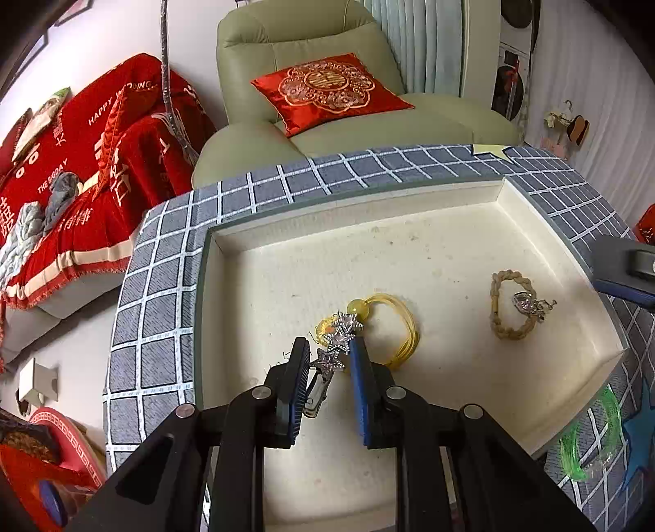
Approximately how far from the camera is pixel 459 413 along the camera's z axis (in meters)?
0.068

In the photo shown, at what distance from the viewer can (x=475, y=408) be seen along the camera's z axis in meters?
0.066

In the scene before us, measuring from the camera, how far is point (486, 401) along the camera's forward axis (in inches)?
4.67

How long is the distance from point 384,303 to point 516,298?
0.346 feet

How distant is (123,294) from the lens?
7.45 inches

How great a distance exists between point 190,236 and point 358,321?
7.87 inches

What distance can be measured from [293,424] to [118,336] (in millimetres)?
197

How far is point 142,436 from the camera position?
0.116 m

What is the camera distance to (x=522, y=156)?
0.305 m

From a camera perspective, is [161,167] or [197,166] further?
[161,167]

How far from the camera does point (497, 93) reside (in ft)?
3.312

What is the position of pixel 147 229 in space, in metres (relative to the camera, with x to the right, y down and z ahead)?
(-0.222, -0.061, 0.245)

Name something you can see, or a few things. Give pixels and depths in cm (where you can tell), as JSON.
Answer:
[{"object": "silver star hair clip", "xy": [339, 338], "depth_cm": 13.3}, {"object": "green bangle", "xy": [590, 442]}, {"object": "red throw", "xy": [82, 164]}, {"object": "green armchair", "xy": [307, 53]}, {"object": "cream tray", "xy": [369, 254], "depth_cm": 19.2}, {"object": "braided tan bracelet", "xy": [498, 303]}]

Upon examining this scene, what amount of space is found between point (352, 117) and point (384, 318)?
67.7 cm

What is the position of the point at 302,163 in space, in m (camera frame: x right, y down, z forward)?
(-0.035, -0.147, 0.293)

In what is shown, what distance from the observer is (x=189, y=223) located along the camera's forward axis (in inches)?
9.72

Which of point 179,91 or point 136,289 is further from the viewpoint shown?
point 179,91

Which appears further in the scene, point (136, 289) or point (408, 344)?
point (136, 289)
